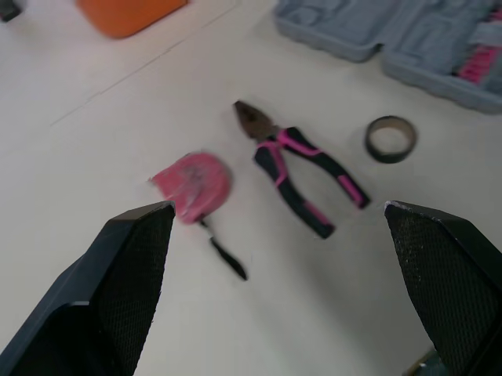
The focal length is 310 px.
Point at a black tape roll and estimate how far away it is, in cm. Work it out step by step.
Location: (396, 123)
Edges: (366, 132), (414, 147)
Apparent span = √((414 − 366)² + (147 − 132)²) = 50 px
True span ≈ 4.1 cm
Depth = focal length × true span ÷ apparent span = 310 × 4.1 ÷ 50 = 25.4 cm
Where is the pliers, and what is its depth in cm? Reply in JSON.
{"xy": [272, 139], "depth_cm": 27.6}
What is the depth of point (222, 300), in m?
0.231
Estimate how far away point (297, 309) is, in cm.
21.7
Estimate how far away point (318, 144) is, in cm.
27.6
